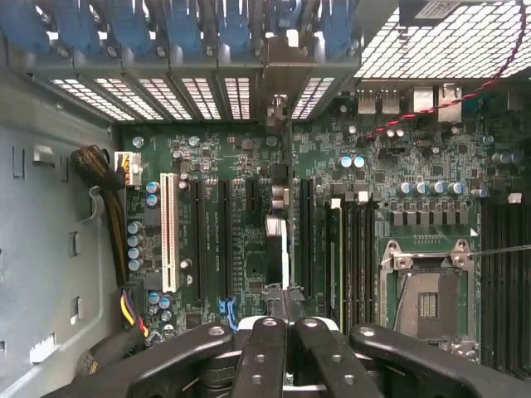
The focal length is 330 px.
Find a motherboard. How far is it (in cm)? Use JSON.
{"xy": [380, 209], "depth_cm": 25.2}
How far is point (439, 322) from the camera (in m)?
0.25
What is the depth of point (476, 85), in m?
0.23
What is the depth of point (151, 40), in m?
0.13
